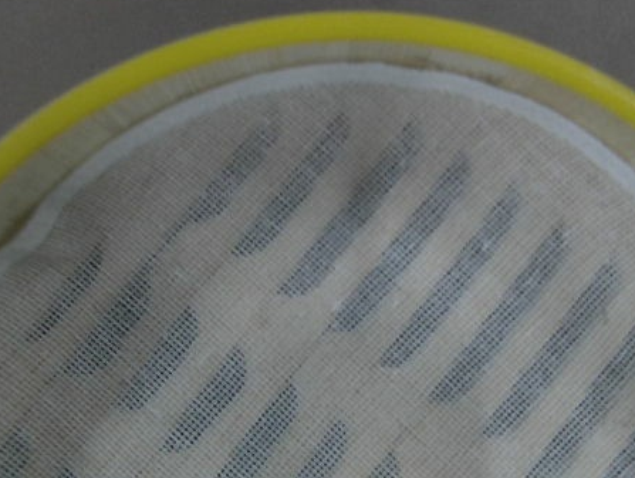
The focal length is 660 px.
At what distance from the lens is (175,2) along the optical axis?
0.666 ft

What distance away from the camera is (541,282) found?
6.54 inches

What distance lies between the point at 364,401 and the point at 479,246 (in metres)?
0.049

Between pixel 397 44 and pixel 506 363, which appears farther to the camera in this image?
pixel 506 363

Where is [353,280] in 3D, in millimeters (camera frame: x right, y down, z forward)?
(9, 11, 167)

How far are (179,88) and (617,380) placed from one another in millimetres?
127

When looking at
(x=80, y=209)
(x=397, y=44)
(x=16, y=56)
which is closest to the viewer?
(x=397, y=44)

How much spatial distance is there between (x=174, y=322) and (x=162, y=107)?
0.053 meters

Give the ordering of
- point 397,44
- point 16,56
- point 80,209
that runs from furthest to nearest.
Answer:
point 16,56 → point 80,209 → point 397,44

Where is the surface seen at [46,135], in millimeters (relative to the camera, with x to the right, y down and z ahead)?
(-53, -20, 131)

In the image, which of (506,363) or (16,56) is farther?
(16,56)

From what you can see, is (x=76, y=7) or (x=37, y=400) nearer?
(x=37, y=400)

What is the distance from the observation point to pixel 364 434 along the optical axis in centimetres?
16.4

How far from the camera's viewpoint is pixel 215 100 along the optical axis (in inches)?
5.94

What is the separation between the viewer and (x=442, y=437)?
164 mm

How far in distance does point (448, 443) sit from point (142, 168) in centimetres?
10.1

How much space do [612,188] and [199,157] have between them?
0.099 metres

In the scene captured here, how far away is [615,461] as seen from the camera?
16.2 cm

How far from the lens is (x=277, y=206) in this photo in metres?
0.168

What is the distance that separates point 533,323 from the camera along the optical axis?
6.53 inches

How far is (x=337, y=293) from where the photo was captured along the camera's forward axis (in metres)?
0.167

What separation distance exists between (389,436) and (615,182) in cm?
8.2

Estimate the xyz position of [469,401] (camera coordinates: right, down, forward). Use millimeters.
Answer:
(39, 41, 165)
